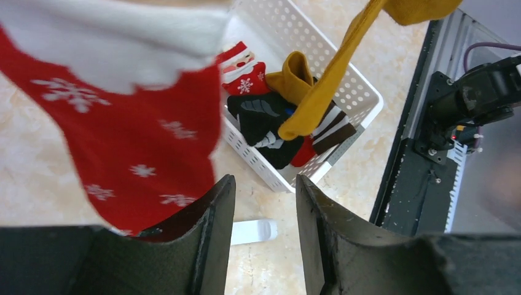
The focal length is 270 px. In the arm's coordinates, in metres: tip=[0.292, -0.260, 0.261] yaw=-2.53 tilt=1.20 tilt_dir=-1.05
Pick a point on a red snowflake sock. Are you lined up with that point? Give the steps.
Red snowflake sock: pixel (243, 70)
Going straight down, the gripper lands at: (227, 213)
Error right in the picture ≈ 0.013 m
Error up in the picture ≈ 0.217 m
Picture right, in the arm's axes = (cos(yaw), sin(yaw)) = (cos(-2.53), sin(-2.53)) = (-0.819, -0.574)
Picture up, in the arm's axes = (-sin(yaw), cos(yaw)) = (0.574, -0.819)
Move = error right * picture right + error up * picture up = 0.013 * (-0.819, -0.574) + 0.217 * (0.574, -0.819) = (0.114, -0.185) m
Goal = tip + move = (0.292, -0.260) + (0.114, -0.185) = (0.406, -0.445) m
Distance to move = sqrt(0.114^2 + (-0.185)^2) = 0.217 m
Lined up (within 0.02 m)? 0.217 >= 0.02, so no
